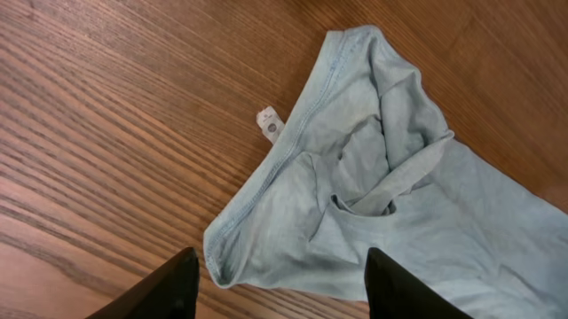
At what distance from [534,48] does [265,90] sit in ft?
0.927

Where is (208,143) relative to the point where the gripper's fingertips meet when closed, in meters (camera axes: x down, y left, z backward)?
(-0.046, 0.053, -0.107)

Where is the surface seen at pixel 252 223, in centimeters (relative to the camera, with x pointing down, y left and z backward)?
(4.9, 2.5, -22.0)

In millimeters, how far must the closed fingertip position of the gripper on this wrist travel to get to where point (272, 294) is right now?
165

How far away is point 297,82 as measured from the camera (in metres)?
0.215

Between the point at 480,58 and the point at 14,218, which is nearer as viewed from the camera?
the point at 14,218

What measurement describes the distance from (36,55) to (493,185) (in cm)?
39.8

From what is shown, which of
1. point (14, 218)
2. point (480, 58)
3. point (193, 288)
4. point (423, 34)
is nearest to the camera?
point (193, 288)

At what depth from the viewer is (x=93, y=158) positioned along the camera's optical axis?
0.596 feet

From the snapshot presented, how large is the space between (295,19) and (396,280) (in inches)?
7.48

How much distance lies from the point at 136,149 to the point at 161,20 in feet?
0.275

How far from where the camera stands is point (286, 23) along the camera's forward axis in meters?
0.205

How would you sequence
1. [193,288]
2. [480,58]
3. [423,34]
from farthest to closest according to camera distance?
[480,58] → [423,34] → [193,288]

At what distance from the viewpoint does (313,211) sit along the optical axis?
237 mm

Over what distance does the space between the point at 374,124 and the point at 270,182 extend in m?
0.097

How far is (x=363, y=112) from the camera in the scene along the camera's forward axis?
0.758 ft

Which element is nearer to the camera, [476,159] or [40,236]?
[40,236]

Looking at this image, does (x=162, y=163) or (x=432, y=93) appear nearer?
(x=162, y=163)

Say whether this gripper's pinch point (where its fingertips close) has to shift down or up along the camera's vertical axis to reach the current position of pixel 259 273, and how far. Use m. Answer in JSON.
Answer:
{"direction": "down", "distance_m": 0.055}

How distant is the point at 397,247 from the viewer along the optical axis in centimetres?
27.2

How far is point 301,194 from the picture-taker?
230mm

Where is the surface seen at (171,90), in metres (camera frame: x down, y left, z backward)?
(-0.046, 0.074, -0.189)

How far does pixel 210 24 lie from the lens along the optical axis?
0.622 feet

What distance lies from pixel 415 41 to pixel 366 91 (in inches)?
2.63

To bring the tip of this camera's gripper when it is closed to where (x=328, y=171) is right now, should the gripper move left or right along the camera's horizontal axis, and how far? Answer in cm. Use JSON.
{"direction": "right", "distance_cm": 3.6}

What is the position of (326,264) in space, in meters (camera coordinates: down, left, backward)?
(0.087, -0.035, -0.240)

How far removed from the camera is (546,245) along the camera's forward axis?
348 mm
